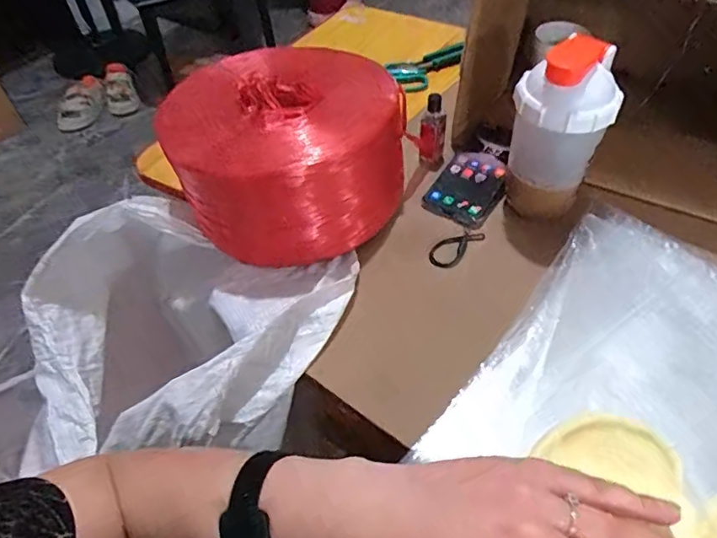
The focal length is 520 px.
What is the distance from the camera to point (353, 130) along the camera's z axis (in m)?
0.508

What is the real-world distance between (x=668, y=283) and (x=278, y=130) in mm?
416

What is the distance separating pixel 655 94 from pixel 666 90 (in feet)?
0.046

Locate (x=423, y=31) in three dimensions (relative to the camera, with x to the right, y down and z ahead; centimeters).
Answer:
(12.7, -46.3, 101.9)

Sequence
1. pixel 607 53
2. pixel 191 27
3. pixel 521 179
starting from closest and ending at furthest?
pixel 607 53
pixel 521 179
pixel 191 27

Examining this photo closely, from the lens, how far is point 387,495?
0.282 metres

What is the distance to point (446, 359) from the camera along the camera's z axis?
54.5cm

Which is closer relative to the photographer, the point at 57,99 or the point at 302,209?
the point at 302,209

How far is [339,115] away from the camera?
0.527m

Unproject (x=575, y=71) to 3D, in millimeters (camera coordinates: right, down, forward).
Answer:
(201, -183, 481)

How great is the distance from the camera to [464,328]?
558mm

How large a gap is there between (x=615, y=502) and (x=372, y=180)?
36.3cm

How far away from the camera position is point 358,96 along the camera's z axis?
0.539 metres

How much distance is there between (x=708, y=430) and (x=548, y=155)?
290 millimetres

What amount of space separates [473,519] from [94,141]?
188.2cm

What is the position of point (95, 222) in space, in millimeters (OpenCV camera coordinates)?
(-284, -51, 571)

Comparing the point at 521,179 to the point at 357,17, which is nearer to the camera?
the point at 521,179

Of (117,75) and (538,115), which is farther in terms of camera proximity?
(117,75)

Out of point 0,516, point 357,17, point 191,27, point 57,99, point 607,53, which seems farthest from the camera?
point 191,27

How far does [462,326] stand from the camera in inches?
21.96

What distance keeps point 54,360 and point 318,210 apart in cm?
31.5

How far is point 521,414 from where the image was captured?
0.433 m

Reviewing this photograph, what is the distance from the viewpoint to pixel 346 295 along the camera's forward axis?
526mm
